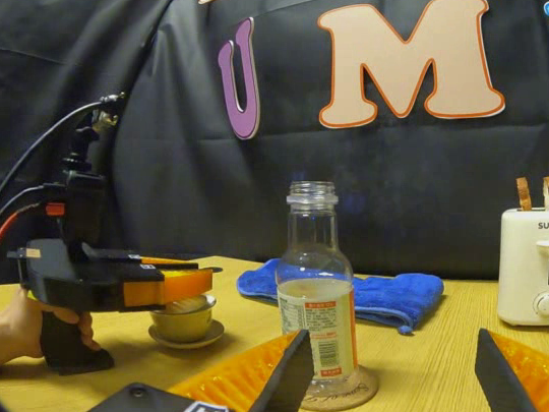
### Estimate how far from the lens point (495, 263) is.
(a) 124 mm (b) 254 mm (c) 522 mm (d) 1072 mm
(c)

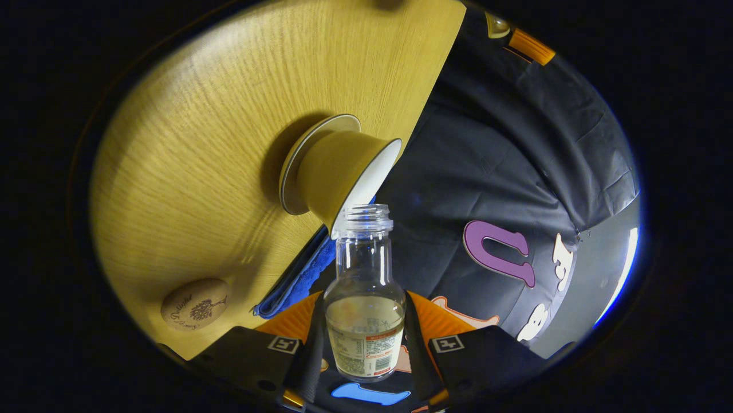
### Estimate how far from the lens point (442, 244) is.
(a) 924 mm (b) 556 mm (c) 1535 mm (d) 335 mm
(b)

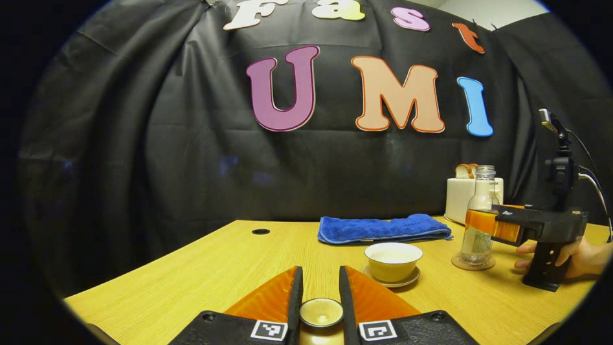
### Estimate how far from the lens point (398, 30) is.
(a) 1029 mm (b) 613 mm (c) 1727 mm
(b)

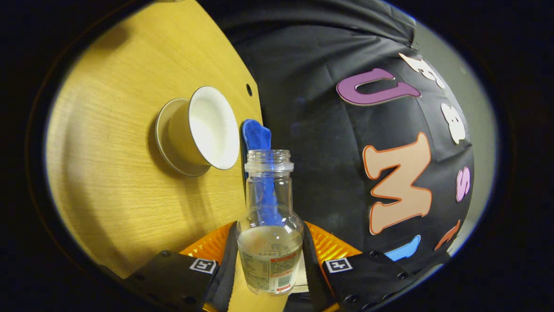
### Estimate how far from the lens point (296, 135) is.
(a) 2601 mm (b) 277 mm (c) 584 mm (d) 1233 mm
(c)

